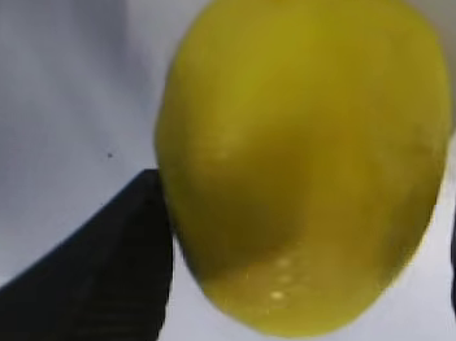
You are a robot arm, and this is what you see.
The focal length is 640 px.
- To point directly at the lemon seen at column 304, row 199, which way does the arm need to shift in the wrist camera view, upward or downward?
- up
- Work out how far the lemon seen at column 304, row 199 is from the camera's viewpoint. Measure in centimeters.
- 10.2 centimeters
